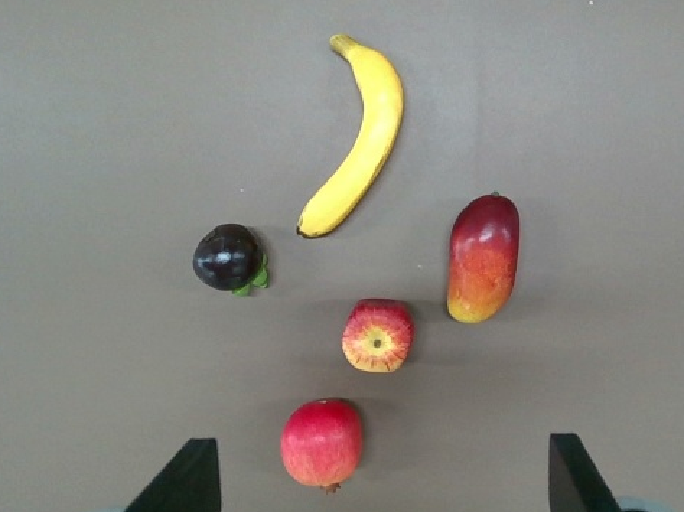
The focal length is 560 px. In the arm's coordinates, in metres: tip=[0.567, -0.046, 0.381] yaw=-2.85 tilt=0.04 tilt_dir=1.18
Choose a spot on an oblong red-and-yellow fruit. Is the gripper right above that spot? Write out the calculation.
Oblong red-and-yellow fruit: pixel (484, 257)
Spot straight below the gripper: (422, 254)
Error right in the picture ≈ 0.056 m
Error up in the picture ≈ 0.005 m
Picture right, in the arm's axes = (cos(yaw), sin(yaw)) = (cos(-2.85), sin(-2.85)) = (-0.958, -0.287)
Picture up, in the arm's axes = (-sin(yaw), cos(yaw)) = (0.287, -0.958)
Move = error right × picture right + error up × picture up = 0.056 × (-0.958, -0.287) + 0.005 × (0.287, -0.958) = (-0.052, -0.021) m
Target = tip + move = (0.567, -0.046) + (-0.052, -0.021) = (0.515, -0.067) m
Length of the move = √((-0.052)² + (-0.021)²) = 0.056 m
Lined up (within 0.02 m)? 0.056 ≥ 0.02, so no
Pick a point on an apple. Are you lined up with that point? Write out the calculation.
Apple: pixel (378, 336)
Spot straight below the gripper: (422, 254)
Error right in the picture ≈ -0.038 m
Error up in the picture ≈ -0.063 m
Picture right, in the arm's axes = (cos(yaw), sin(yaw)) = (cos(-2.85), sin(-2.85)) = (-0.958, -0.287)
Picture up, in the arm's axes = (-sin(yaw), cos(yaw)) = (0.287, -0.958)
Move = error right × picture right + error up × picture up = -0.038 × (-0.958, -0.287) + (-0.063) × (0.287, -0.958) = (0.018, 0.071) m
Target = tip + move = (0.567, -0.046) + (0.018, 0.071) = (0.585, 0.025) m
Length of the move = √(0.018² + 0.071²) = 0.073 m
Lined up (within 0.02 m)? 0.073 ≥ 0.02, so no
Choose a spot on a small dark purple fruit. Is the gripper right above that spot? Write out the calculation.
Small dark purple fruit: pixel (228, 257)
Spot straight below the gripper: (422, 254)
Error right in the picture ≈ -0.171 m
Error up in the picture ≈ 0.008 m
Picture right, in the arm's axes = (cos(yaw), sin(yaw)) = (cos(-2.85), sin(-2.85)) = (-0.958, -0.287)
Picture up, in the arm's axes = (-sin(yaw), cos(yaw)) = (0.287, -0.958)
Move = error right × picture right + error up × picture up = -0.171 × (-0.958, -0.287) + 0.008 × (0.287, -0.958) = (0.166, 0.041) m
Target = tip + move = (0.567, -0.046) + (0.166, 0.041) = (0.733, -0.005) m
Length of the move = √(0.166² + 0.041²) = 0.171 m
Lined up (within 0.02 m)? 0.171 ≥ 0.02, so no
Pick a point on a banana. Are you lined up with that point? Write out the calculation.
Banana: pixel (358, 143)
Spot straight below the gripper: (422, 254)
Error right in the picture ≈ -0.055 m
Error up in the picture ≈ 0.107 m
Picture right, in the arm's axes = (cos(yaw), sin(yaw)) = (cos(-2.85), sin(-2.85)) = (-0.958, -0.287)
Picture up, in the arm's axes = (-sin(yaw), cos(yaw)) = (0.287, -0.958)
Move = error right × picture right + error up × picture up = -0.055 × (-0.958, -0.287) + 0.107 × (0.287, -0.958) = (0.083, -0.087) m
Target = tip + move = (0.567, -0.046) + (0.083, -0.087) = (0.650, -0.133) m
Length of the move = √(0.083² + (-0.087)²) = 0.120 m
Lined up (within 0.02 m)? 0.120 ≥ 0.02, so no
